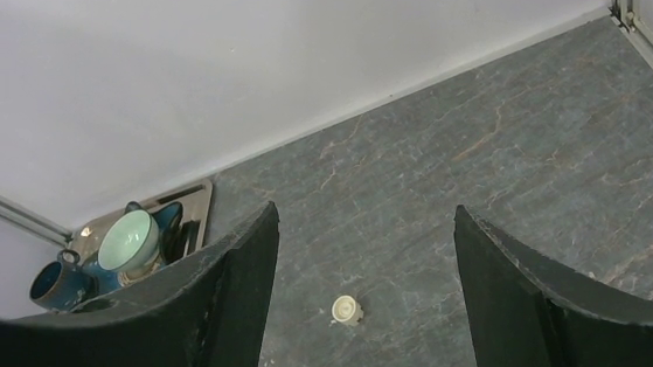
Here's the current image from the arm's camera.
### Jaw opening for the white cap @ <346, 311>? Tell me briefly.
Somewhere near 3.9 centimeters.

